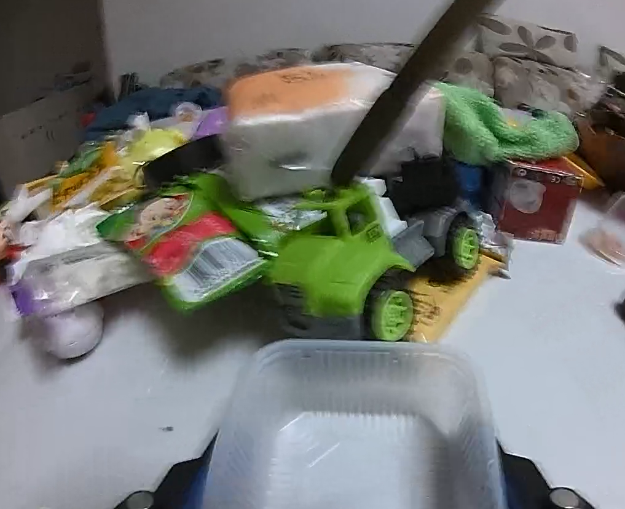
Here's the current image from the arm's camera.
Operator: Please report the distance between the lens and the green toy truck located at (351, 268). I need it in inches. Use a full sentence. (Use "null" if it's out of view.)
Robot: From the viewpoint of this photo, the green toy truck located at (351, 268) is 4.7 inches away.
Operator: How far does the point at (221, 284) lie from the point of view of this shot, in inches? Use a full sentence.
Robot: Seen from the camera, the point at (221, 284) lies at a depth of 5.3 inches.
